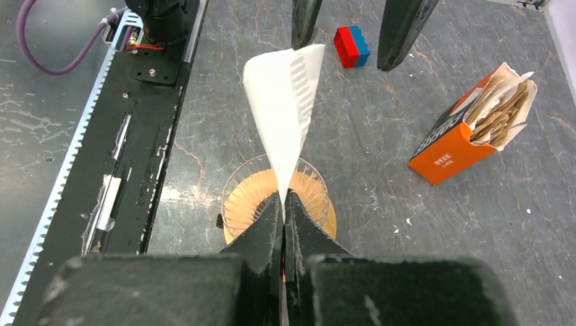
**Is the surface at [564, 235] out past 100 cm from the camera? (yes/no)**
no

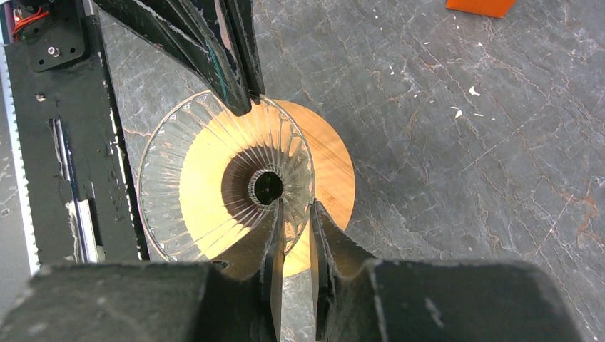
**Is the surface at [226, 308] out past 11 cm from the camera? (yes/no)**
no

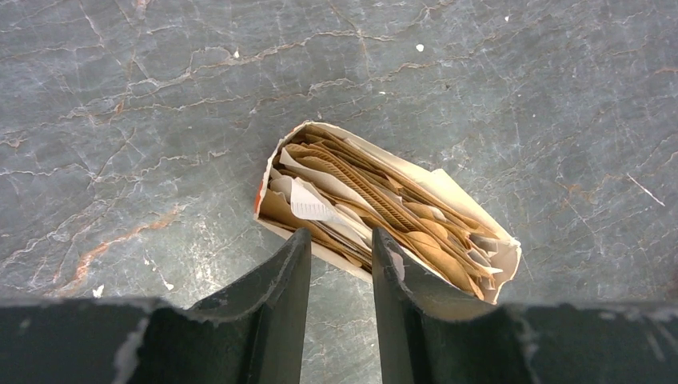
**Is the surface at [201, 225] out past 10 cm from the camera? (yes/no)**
yes

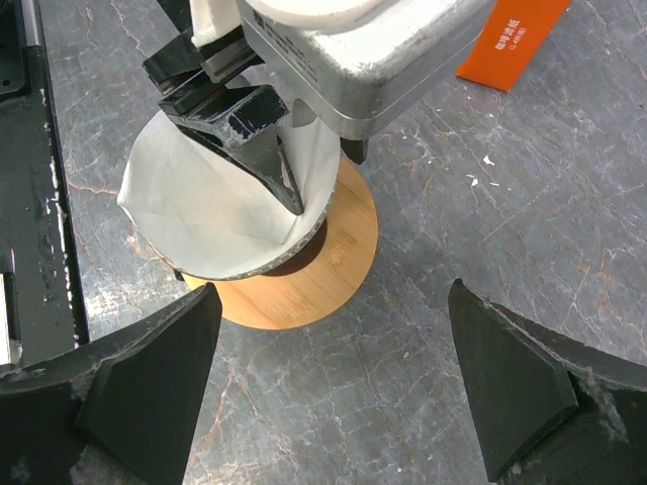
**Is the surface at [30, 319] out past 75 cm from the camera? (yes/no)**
no

